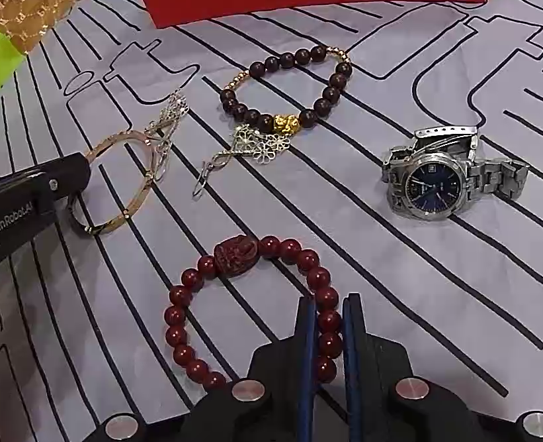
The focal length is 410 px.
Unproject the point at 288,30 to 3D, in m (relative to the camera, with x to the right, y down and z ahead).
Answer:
(0.007, -0.108, 0.217)

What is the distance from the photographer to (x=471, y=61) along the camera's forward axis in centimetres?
16.7

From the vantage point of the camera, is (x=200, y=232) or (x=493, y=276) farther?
(x=200, y=232)

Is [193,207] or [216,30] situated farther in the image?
[216,30]

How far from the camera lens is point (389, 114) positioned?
0.541 ft

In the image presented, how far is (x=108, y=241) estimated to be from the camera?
176 millimetres

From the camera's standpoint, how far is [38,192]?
0.125m

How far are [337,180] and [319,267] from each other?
3.7 cm

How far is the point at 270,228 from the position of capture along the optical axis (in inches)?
6.06

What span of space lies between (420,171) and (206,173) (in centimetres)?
9.2

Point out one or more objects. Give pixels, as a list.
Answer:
- red bead bracelet [223, 255]

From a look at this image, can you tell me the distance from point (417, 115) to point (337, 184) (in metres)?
0.047

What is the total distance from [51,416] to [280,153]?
14.9 centimetres

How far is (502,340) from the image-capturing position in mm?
106

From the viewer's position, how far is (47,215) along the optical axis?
131mm

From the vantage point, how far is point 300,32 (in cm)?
21.3

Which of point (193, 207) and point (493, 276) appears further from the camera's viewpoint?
point (193, 207)

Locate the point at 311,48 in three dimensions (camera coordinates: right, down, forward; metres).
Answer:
(0.019, -0.090, 0.202)
